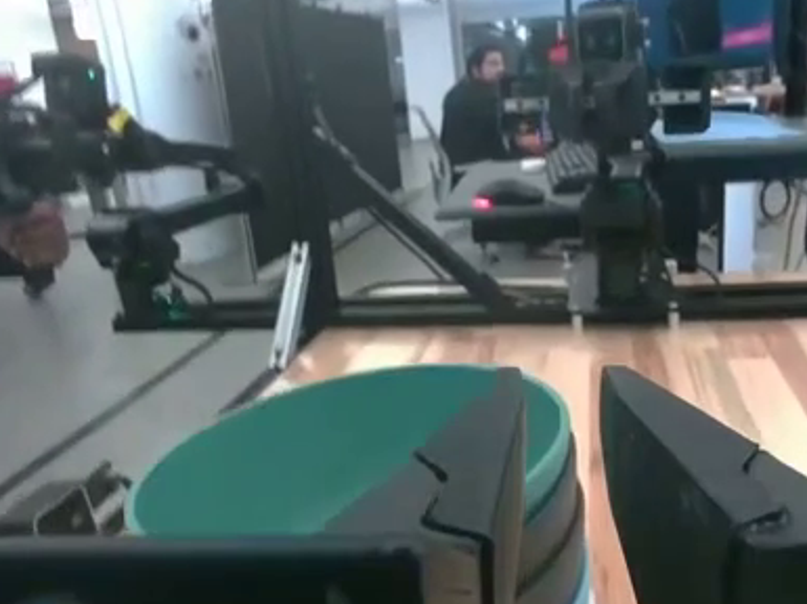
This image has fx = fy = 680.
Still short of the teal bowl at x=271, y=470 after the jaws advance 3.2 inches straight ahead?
Yes
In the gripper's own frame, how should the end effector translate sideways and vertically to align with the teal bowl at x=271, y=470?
Left by 10.5 centimeters, down by 12.2 centimeters
